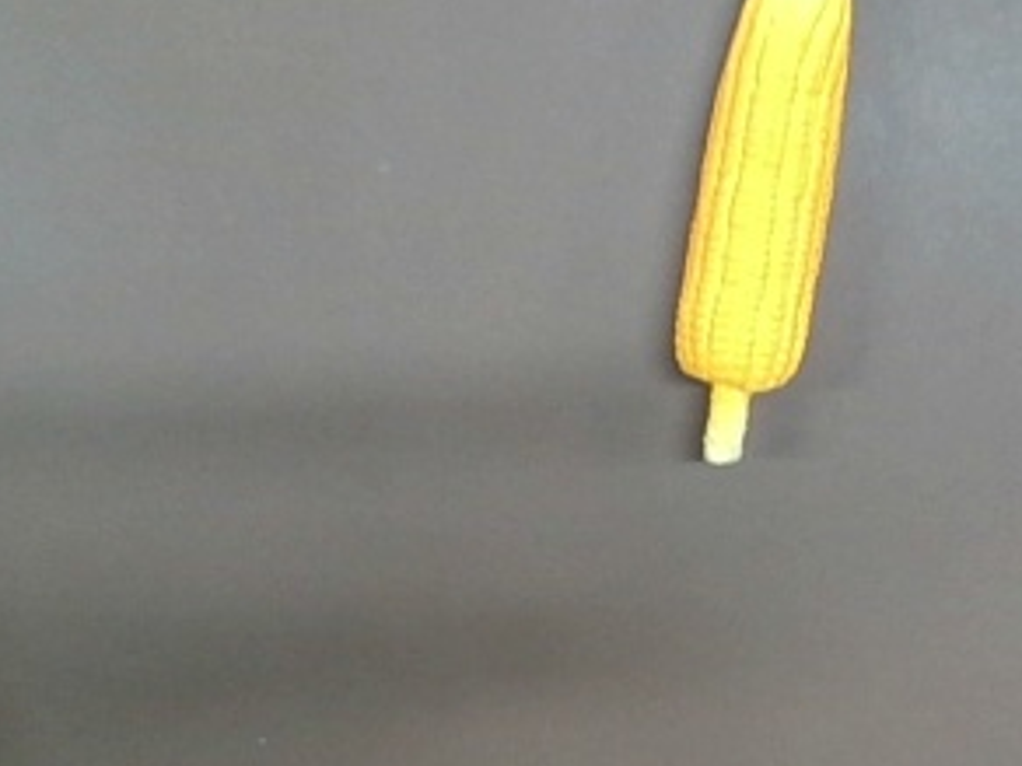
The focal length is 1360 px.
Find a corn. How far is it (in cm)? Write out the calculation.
Pixel: (775, 127)
Edge pixels: (706, 161), (830, 182)
Span in the image = √((830 − 706)² + (182 − 161)²) = 126 px
True span ≈ 4.5 cm
Distance = focal length × true span / span in the image = 1360 × 4.5 / 126 = 48.6 cm
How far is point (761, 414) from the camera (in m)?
0.53
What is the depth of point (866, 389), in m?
0.53
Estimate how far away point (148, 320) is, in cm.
52.9
